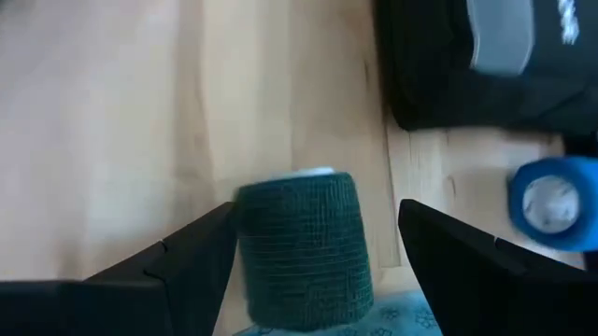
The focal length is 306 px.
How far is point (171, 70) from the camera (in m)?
0.146
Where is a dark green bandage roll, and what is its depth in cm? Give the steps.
Location: (304, 237)
Endpoints: (242, 261), (366, 241)
Size in the image = √((366 - 242)² + (261 - 241)²) = 126 px
Physical size ≈ 4.6 cm
Depth = focal length · physical size / size in the image = 306 · 4.6 / 126 = 11.2 cm
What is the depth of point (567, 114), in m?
0.153
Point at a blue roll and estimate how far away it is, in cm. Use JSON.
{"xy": [548, 203], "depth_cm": 15.5}
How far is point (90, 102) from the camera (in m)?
0.134
